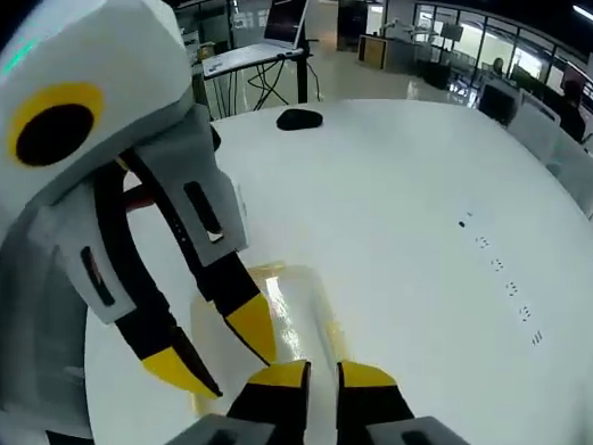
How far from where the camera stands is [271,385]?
0.247 ft

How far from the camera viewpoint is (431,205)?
330 mm

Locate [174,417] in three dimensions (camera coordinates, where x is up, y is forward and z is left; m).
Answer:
(-0.193, 0.161, 0.133)

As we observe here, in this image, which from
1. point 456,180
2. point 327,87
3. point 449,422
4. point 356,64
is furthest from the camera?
point 356,64

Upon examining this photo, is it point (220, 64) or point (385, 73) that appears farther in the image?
point (385, 73)

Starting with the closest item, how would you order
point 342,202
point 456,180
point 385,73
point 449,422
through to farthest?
point 449,422
point 342,202
point 456,180
point 385,73

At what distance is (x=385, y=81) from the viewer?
3.28 metres

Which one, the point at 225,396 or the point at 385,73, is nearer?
the point at 225,396

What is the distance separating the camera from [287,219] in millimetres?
323

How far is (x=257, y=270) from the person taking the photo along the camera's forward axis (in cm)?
26.8

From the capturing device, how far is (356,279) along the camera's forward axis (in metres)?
0.26

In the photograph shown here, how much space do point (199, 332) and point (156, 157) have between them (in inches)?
8.34

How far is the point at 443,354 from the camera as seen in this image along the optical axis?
189 millimetres

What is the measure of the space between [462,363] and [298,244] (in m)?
0.24

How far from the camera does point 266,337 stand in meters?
0.11

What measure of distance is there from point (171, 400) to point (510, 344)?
399 millimetres

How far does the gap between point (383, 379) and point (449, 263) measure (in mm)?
244

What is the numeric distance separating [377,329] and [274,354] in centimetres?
14.8

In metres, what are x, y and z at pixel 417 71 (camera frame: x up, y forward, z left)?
(3.173, 3.719, -2.333)

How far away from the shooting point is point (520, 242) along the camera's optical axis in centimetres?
27.1

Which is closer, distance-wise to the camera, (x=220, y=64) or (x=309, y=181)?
(x=309, y=181)

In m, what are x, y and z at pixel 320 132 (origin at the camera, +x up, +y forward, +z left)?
(0.192, 0.484, -0.048)

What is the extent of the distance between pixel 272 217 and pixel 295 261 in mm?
77
